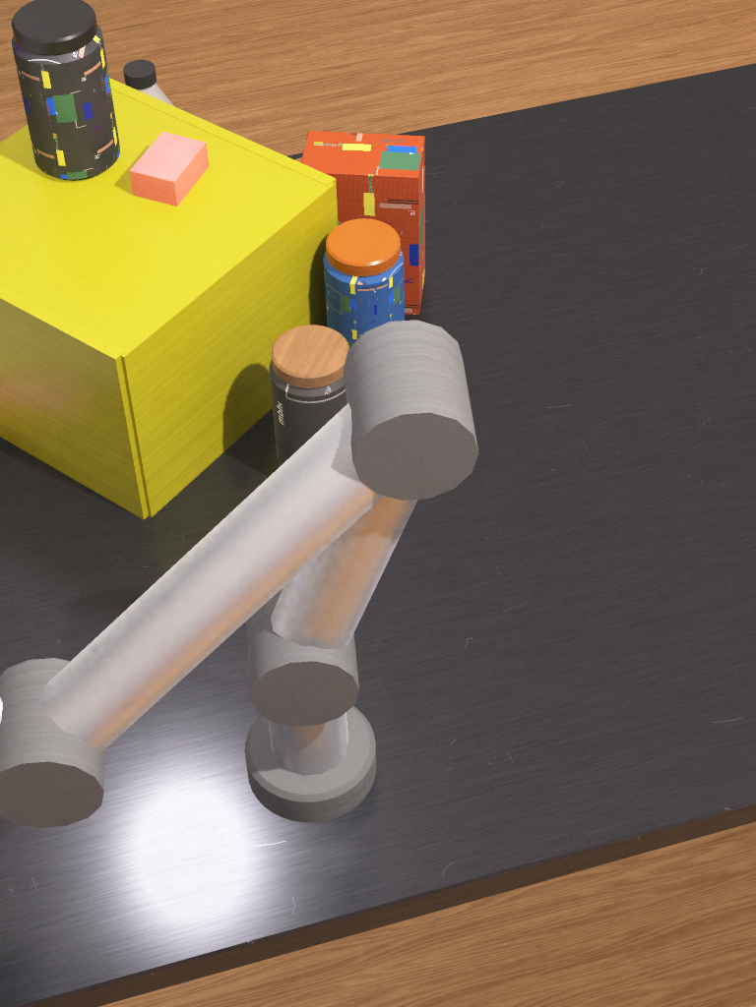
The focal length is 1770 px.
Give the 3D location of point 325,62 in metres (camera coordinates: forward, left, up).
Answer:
(3.522, 0.105, 0.876)

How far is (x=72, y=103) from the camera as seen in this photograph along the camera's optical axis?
57.61 inches

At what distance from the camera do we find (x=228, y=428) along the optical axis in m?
1.55

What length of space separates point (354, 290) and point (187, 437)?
0.621 feet

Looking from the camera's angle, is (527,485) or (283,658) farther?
(527,485)

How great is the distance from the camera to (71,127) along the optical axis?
4.853ft

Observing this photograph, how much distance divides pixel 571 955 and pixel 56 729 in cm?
125.4

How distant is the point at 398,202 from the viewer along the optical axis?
1.58m

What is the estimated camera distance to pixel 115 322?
1401 millimetres

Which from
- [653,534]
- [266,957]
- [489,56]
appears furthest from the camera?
[489,56]

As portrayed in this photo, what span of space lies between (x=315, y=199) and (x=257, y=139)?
191.0 cm

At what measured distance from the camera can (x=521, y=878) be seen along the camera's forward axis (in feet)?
4.21

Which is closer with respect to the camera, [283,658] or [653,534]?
[283,658]

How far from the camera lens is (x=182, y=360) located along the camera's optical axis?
144.2 cm

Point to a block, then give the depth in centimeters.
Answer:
[169, 168], 149.1 centimeters

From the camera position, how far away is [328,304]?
1.55 meters

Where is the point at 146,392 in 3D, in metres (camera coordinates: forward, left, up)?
(1.420, 0.185, 0.089)

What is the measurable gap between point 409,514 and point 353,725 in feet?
0.88
